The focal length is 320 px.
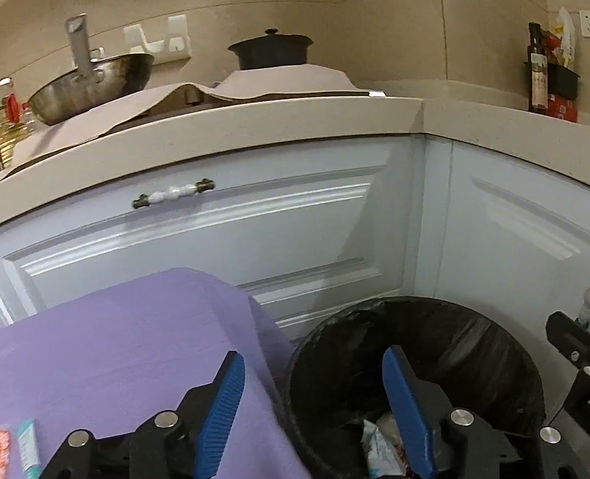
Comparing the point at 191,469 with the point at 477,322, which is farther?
the point at 477,322

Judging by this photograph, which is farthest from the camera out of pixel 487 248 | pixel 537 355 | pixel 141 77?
pixel 141 77

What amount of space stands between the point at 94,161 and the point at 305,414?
406 mm

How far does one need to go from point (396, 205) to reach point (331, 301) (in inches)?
8.50

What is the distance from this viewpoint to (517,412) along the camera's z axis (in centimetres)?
22.6

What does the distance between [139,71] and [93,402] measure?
2.072ft

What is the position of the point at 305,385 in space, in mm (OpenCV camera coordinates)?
(10, 155, 312)

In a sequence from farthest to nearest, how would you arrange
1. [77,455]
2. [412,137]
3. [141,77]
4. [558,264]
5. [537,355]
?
[141,77], [412,137], [537,355], [558,264], [77,455]

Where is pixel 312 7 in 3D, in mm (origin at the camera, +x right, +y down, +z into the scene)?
(43, -755, 818)

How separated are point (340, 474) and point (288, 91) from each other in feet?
1.757

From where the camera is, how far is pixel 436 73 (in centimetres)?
55.2

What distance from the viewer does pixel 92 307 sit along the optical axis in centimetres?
29.7

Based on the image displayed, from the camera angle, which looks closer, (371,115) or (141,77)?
(371,115)

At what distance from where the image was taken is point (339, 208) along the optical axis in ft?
1.670

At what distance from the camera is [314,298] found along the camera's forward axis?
57.0 centimetres

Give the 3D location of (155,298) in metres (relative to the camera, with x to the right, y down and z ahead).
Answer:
(-0.148, 0.059, 0.306)

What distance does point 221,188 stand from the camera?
1.437ft

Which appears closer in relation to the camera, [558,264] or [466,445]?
[466,445]

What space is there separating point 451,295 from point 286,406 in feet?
1.302

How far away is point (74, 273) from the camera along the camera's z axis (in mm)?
414

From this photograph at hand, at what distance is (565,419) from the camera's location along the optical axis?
0.257m

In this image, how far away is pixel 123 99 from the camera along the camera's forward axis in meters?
0.456

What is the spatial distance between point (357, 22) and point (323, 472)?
1032 millimetres
